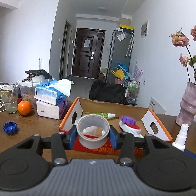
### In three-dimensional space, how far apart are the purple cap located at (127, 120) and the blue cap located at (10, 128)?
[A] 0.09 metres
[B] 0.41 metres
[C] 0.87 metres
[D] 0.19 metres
[B] 0.41 metres

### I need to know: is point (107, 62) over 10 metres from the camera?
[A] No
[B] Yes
[A] No

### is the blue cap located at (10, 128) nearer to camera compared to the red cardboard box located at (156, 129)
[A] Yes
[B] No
[A] Yes

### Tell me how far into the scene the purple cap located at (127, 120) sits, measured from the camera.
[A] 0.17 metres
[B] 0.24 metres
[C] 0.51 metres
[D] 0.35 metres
[D] 0.35 metres

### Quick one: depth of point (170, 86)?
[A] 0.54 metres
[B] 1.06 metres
[B] 1.06 metres

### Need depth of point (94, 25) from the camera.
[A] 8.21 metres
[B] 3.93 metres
[B] 3.93 metres

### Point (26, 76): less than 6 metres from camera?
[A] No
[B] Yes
[B] Yes

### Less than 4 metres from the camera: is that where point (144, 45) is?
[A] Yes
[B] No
[A] Yes

